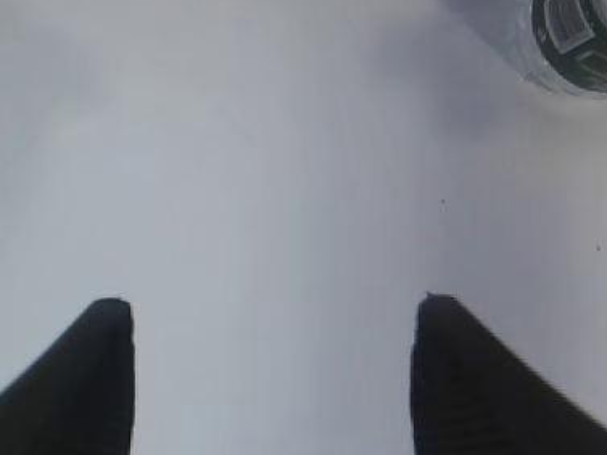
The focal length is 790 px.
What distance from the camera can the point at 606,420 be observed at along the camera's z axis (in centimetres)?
33.0

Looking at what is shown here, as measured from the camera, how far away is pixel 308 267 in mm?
323

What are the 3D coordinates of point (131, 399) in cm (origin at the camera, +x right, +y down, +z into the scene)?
(-2.5, 2.5, 11.9)

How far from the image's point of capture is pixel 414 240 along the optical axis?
1.068ft

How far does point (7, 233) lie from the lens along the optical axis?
31.6cm

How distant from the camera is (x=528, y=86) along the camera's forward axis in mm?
328

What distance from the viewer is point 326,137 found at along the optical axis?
1.061ft

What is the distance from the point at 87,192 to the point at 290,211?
0.083 m

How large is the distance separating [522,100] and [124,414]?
25.5 centimetres

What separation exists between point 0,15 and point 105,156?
74 mm

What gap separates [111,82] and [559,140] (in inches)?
7.27

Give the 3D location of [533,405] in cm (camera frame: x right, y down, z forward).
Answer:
(2.5, 1.9, 9.1)

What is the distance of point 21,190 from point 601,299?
9.32 inches

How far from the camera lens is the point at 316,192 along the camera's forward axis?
323 mm

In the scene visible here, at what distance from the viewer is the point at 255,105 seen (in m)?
0.322

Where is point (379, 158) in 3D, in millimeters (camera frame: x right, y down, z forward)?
(31, -28, 325)

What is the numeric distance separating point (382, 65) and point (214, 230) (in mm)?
97

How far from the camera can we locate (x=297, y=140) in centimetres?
32.3
